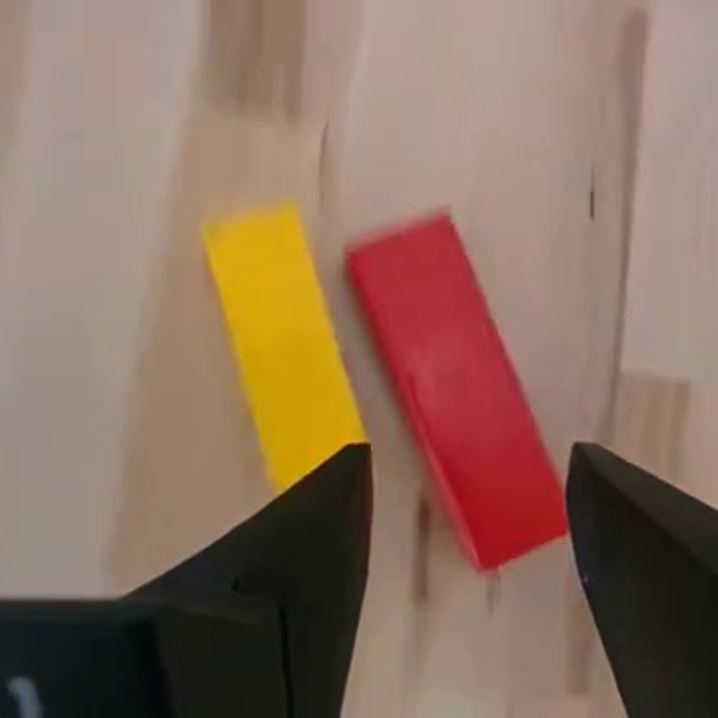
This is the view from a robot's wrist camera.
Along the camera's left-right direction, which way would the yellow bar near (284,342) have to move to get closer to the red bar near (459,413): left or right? right
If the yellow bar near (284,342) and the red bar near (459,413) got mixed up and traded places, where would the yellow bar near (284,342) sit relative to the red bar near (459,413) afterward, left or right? right
